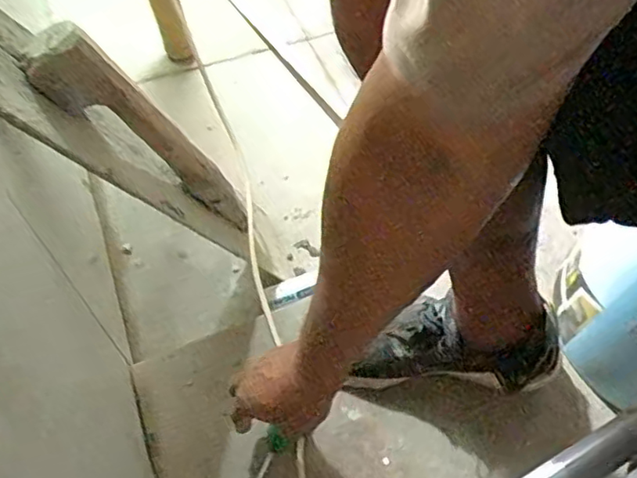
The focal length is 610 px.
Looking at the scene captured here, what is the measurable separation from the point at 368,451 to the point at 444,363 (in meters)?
0.13

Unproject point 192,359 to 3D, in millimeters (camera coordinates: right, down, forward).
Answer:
(-148, 141, 718)

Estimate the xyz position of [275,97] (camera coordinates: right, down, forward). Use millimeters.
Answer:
(-82, -270, 1178)

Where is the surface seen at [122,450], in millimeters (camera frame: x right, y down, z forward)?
(-214, 231, 667)

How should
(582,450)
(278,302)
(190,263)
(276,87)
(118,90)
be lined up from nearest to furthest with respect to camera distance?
(582,450)
(118,90)
(278,302)
(190,263)
(276,87)

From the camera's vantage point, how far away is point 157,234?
0.87 metres

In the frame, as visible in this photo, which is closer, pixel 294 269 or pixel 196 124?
pixel 294 269

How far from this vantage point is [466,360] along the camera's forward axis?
650 millimetres

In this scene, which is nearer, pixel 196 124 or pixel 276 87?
pixel 196 124

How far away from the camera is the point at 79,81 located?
503 mm

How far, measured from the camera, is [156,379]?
2.283 ft

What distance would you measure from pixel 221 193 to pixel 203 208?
1.00 inches

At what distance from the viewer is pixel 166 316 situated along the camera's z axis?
82.2 cm

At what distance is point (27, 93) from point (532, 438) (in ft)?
2.02

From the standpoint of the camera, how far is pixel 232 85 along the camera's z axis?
1090mm

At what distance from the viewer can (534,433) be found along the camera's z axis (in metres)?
0.69

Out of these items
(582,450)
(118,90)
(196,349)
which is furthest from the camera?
(196,349)

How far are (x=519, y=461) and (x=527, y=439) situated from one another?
0.088 ft

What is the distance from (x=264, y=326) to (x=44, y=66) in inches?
14.80

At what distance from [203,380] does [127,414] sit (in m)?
0.09

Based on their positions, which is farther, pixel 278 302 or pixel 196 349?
pixel 278 302

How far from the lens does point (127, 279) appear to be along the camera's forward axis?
2.737 feet

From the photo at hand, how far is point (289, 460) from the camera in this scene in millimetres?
646
